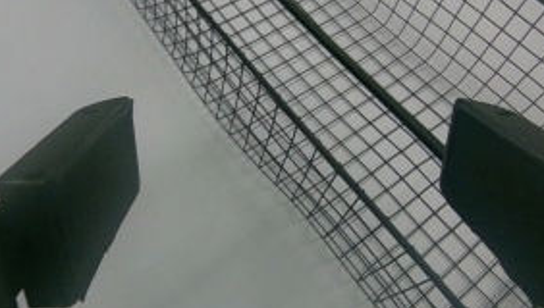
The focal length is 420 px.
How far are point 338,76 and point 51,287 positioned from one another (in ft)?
0.75

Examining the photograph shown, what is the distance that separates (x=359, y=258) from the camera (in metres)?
0.22

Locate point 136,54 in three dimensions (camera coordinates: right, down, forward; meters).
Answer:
(-0.089, -0.065, 0.268)

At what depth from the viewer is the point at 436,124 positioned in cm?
26.3

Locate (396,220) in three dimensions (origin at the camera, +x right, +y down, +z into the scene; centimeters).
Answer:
(6.8, 3.6, 23.3)

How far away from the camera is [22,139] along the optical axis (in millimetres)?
236

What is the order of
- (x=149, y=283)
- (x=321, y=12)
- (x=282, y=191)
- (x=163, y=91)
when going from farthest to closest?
1. (x=321, y=12)
2. (x=163, y=91)
3. (x=282, y=191)
4. (x=149, y=283)

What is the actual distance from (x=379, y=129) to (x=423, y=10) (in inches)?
4.54

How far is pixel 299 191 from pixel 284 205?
0.040 feet

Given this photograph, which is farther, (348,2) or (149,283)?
(348,2)

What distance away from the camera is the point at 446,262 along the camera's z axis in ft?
0.74

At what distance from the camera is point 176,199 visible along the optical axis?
228mm

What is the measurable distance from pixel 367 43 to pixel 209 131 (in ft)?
0.42

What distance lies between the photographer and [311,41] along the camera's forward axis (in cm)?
28.5

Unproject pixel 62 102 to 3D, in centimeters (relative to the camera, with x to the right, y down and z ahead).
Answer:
(-12.6, -3.1, 24.9)

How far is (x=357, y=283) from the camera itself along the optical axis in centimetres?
21.3

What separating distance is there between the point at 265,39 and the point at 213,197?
0.384 feet

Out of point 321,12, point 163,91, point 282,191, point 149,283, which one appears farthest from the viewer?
point 321,12

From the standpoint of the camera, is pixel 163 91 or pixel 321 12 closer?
pixel 163 91

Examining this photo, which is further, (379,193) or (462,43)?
(462,43)

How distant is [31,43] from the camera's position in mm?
267

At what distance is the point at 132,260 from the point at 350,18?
21.5 cm

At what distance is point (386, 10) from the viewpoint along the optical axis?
304 millimetres
